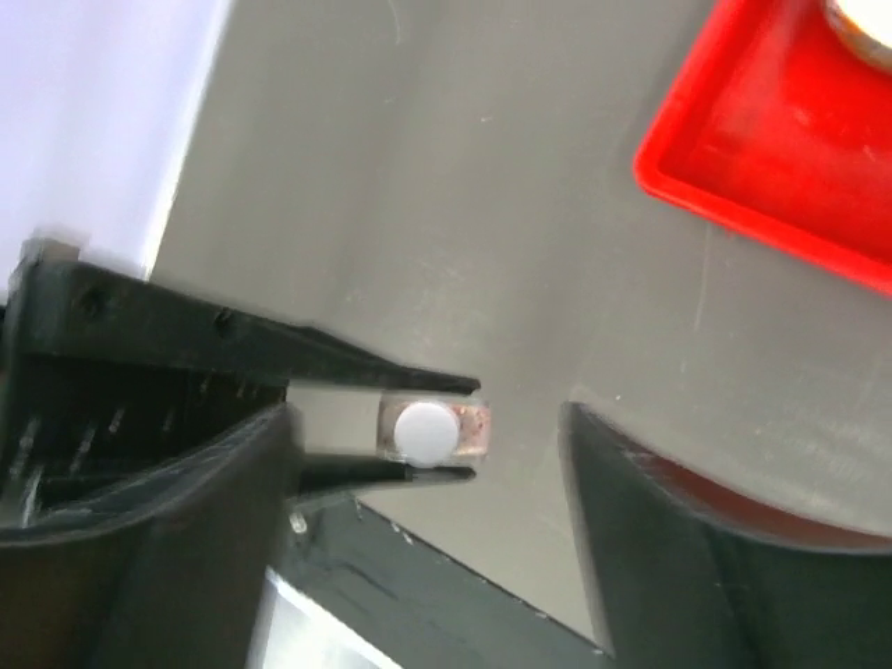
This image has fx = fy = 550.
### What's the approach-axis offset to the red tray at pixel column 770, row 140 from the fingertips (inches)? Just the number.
11.4

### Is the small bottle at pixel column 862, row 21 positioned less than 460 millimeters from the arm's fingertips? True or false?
True.

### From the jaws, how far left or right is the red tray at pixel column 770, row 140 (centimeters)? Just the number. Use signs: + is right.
24.4

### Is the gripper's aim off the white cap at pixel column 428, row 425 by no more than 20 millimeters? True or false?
True.

